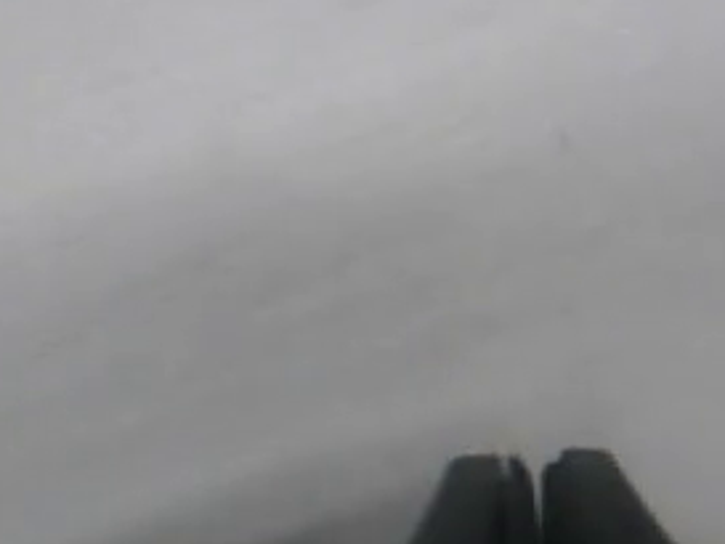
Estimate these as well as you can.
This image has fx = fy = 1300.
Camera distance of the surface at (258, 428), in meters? 0.177 m.
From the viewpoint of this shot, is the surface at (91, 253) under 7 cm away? No.
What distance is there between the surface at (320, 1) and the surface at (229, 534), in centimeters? 7.2 cm.
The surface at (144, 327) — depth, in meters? 0.175 m.
